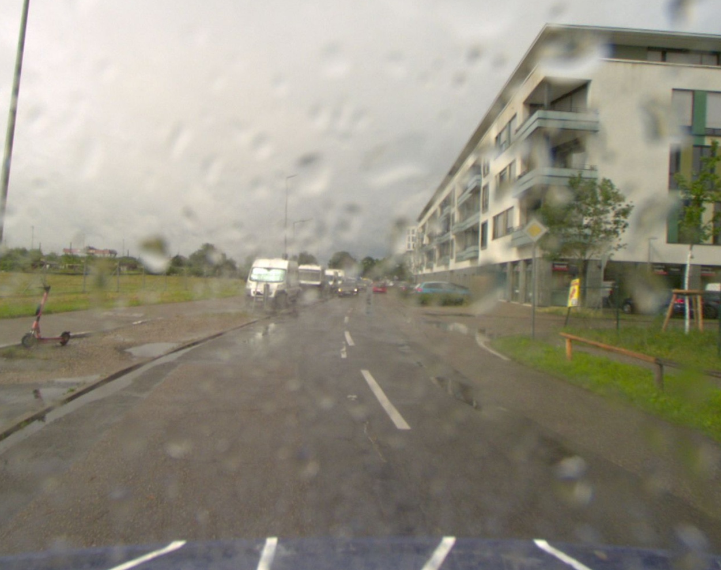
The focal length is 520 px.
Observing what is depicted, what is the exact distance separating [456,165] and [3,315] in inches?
2742

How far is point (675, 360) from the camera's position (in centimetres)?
1221

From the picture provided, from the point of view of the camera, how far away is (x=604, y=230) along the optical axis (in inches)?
1166

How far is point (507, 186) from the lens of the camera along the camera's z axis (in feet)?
145

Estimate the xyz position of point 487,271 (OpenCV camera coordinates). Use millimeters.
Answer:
(11787, -1364, 54633)

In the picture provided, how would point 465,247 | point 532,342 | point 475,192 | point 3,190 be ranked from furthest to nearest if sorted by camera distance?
point 465,247
point 475,192
point 532,342
point 3,190

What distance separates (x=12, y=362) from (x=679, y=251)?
39.3 m

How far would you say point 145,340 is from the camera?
12129 mm

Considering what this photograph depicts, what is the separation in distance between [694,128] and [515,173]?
10802mm

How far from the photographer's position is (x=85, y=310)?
16.4m

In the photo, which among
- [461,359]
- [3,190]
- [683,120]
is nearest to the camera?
[3,190]

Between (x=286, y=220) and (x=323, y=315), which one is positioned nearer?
(x=323, y=315)

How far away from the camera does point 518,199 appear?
4063cm

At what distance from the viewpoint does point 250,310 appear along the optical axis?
23879 mm

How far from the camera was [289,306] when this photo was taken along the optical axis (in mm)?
26443

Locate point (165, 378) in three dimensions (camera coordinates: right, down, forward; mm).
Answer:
(-3247, 1528, 8203)

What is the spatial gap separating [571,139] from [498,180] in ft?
37.5

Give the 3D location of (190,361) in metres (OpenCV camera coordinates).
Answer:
(-3.36, 1.48, 9.79)

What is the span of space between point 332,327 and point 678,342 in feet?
29.6

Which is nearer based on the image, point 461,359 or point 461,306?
point 461,359

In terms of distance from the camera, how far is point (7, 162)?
792 cm

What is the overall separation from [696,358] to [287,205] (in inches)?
1079

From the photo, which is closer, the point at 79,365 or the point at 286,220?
the point at 79,365
